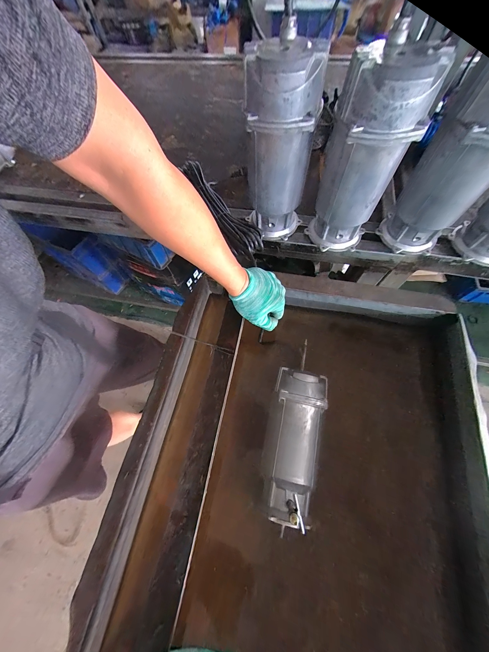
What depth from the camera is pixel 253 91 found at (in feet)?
1.10

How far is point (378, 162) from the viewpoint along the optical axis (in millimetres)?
354

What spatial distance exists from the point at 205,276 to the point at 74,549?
1.35 metres

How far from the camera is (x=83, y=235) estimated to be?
115.8cm

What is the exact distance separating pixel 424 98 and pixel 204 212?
0.33m

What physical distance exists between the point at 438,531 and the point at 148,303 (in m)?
1.35

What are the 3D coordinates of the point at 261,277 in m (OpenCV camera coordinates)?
(0.032, -0.094, 0.430)

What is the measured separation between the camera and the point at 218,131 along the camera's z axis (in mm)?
831

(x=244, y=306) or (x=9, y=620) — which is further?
(x=9, y=620)

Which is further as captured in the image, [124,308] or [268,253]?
[124,308]

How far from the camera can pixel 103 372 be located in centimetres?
46.4

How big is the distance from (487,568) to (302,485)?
33.8 centimetres

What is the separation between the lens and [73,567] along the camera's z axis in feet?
3.12

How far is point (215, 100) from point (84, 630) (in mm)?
1537

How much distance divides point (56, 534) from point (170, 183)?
1.53 metres

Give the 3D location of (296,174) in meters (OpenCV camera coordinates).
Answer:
(0.101, -0.294, 0.428)

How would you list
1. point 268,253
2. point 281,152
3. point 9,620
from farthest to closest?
point 9,620, point 268,253, point 281,152

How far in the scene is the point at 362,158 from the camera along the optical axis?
35.2 cm

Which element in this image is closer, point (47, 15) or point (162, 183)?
point (47, 15)

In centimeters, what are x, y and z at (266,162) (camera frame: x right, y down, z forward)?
(4.1, -30.4, 41.1)

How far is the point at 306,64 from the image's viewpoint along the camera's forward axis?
1.009ft

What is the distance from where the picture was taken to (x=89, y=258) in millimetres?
1248

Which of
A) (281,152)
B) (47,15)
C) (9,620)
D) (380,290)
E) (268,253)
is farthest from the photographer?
(9,620)
